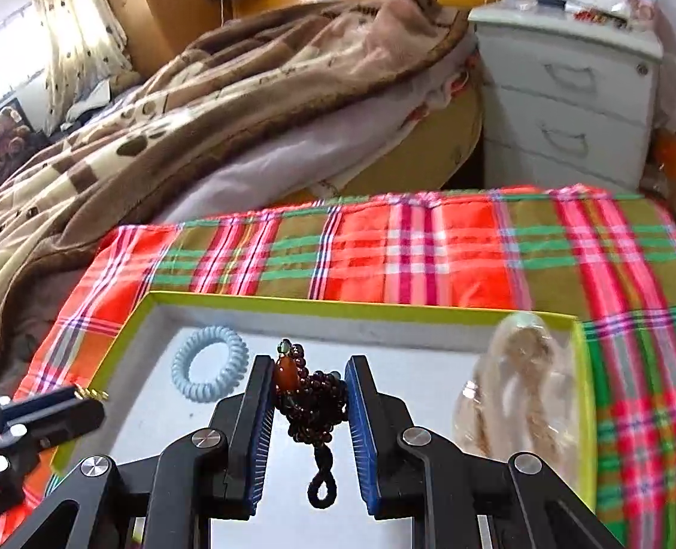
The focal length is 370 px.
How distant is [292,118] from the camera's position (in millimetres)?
499

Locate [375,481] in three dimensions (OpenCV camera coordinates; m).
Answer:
(0.009, 0.044, 0.070)

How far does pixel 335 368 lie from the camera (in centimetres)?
20.8

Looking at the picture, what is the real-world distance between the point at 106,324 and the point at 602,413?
14.49 inches

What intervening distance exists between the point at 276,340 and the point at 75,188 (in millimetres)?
733

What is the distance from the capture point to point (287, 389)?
0.114 meters

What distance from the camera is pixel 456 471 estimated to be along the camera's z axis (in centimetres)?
6.8

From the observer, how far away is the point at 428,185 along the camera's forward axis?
0.735m

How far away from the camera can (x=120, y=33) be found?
168.8 cm

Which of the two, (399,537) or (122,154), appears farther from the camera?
(122,154)

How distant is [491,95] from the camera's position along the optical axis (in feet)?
2.243

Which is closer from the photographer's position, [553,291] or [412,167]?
[553,291]

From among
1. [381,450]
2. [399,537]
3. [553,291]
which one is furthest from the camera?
[553,291]

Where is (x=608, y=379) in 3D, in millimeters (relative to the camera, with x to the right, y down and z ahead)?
(154, 58, 161)

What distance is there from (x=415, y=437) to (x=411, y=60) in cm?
66.5

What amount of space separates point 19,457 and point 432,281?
244mm

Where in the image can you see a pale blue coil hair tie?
[209,363]

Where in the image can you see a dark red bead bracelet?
(319, 405)

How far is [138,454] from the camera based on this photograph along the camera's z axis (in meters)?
0.187
